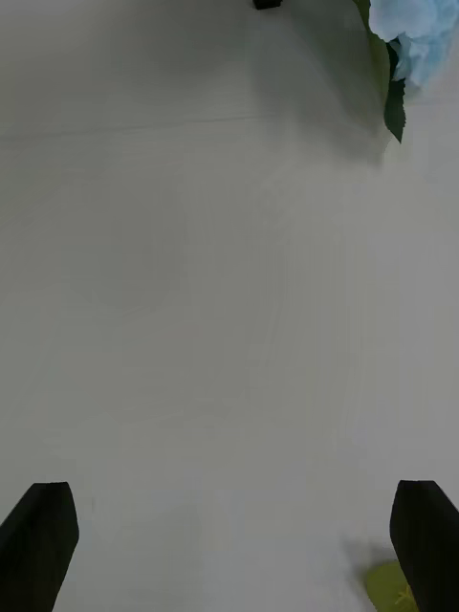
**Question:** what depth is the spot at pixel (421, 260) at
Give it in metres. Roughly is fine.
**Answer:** About 0.27 m from the camera.

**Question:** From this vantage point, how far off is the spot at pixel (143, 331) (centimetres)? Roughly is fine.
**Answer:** 27 cm or so.

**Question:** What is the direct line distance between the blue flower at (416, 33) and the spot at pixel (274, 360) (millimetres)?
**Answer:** Just about 213 mm.

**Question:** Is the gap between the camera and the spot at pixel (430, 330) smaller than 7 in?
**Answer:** no

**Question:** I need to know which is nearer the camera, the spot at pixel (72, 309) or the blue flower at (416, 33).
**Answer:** The blue flower at (416, 33) is nearer the lens.

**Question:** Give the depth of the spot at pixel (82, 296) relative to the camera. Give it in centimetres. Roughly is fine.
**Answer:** 27 cm from the camera.

